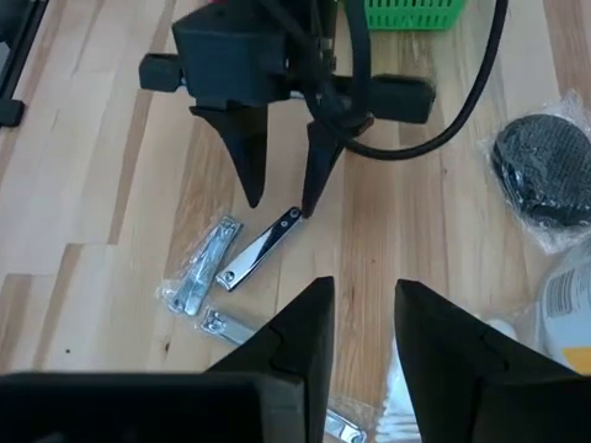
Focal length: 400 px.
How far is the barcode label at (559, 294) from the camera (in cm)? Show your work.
Actual size ~ 2.4 cm
Edges: (559, 315), (560, 275)
Apparent size = sqrt((560 - 559)**2 + (315 - 275)**2) = 40 px
Depth = focal length * actual size / apparent size = 400 * 2.4 / 40 = 24.0 cm
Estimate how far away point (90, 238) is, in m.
0.32
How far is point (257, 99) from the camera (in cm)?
20.0
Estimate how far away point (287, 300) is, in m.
0.29
